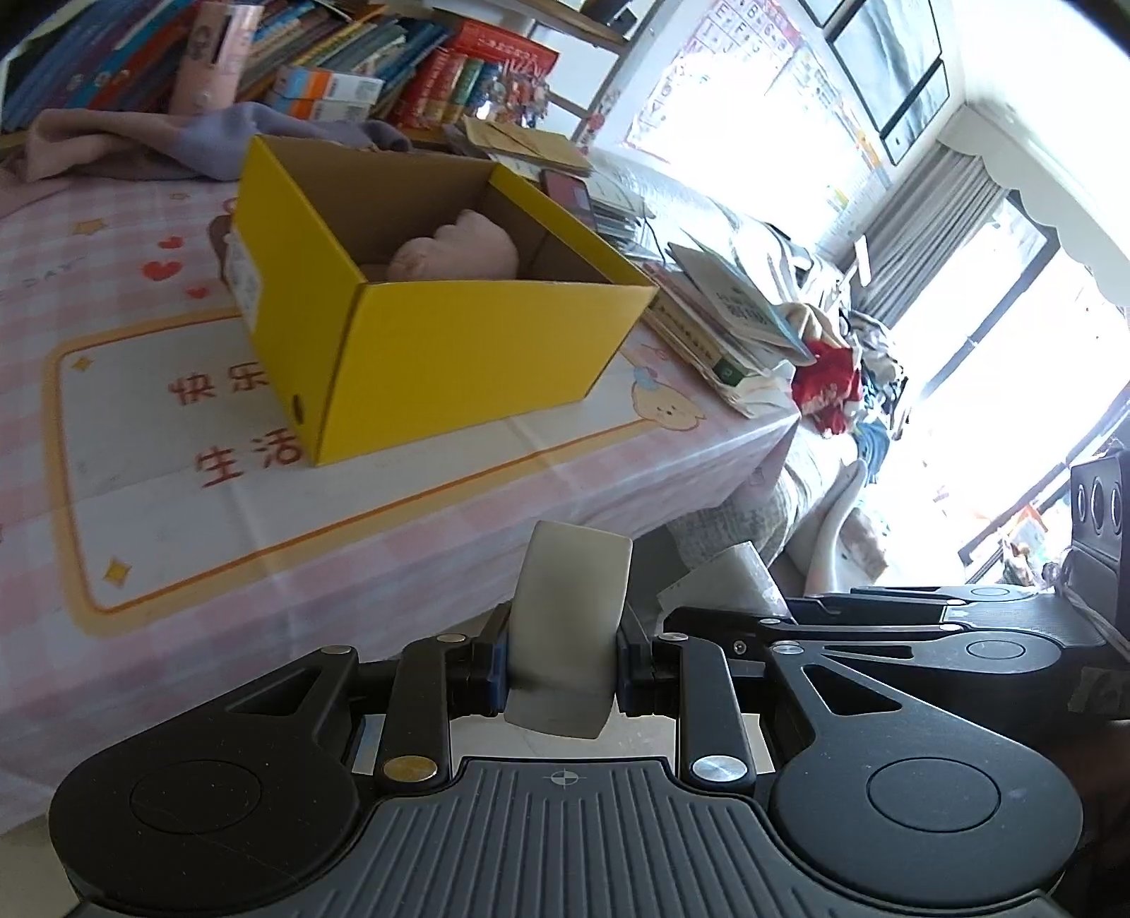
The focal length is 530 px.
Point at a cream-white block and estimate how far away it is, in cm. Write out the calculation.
Location: (572, 622)
Opposite edges: (507, 622), (616, 636)
Size in the image = sqrt((616 - 507)**2 + (636 - 622)**2) = 110 px
Actual size ~ 2.6 cm
Distance from the camera = focal length * actual size / size in the image = 530 * 2.6 / 110 = 12.5 cm
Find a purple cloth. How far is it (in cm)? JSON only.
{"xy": [182, 145], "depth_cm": 33.7}
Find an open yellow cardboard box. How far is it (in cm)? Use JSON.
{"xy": [452, 352], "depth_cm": 26.9}
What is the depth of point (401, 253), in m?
0.375
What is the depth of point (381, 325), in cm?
21.8
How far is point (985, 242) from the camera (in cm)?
238.8
